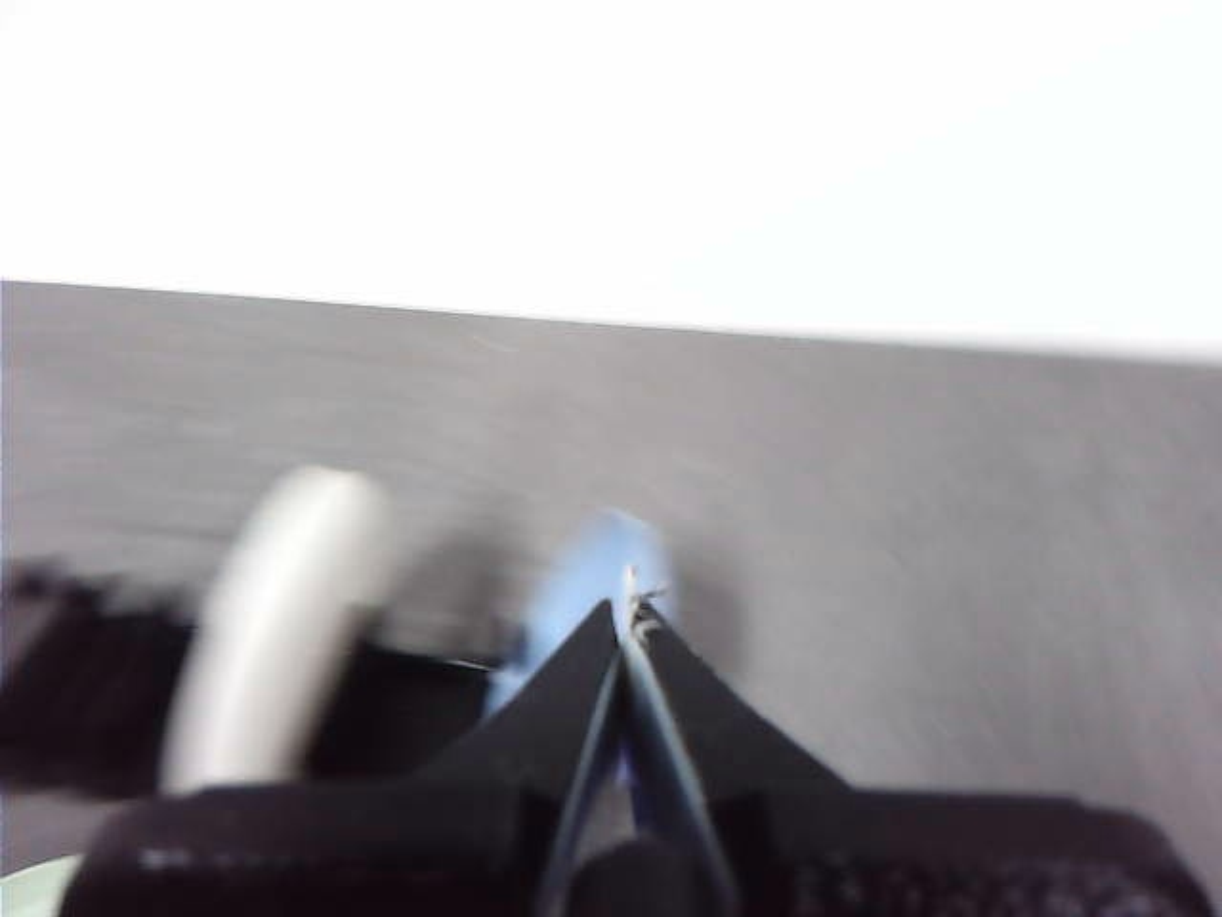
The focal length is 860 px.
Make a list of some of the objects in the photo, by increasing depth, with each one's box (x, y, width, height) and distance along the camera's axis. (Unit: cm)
- white cylindrical object: [162, 466, 231, 327]; 38.6 cm
- black object: [0, 562, 489, 237]; 50.7 cm
- blue object: [485, 510, 191, 206]; 51.9 cm

